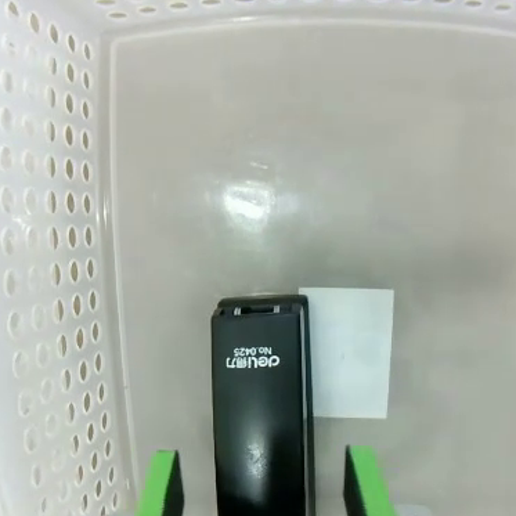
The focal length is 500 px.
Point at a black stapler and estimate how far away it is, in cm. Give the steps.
Location: (259, 464)
Edge pixels: (214, 470), (312, 465)
Size in the image = √((312 − 214)² + (470 − 465)²) = 98 px
Physical size ≈ 3.0 cm
Distance from the camera = focal length × physical size / size in the image = 500 × 3.0 / 98 = 15.3 cm
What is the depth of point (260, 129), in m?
0.174
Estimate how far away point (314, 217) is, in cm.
17.8
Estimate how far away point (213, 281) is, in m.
0.188
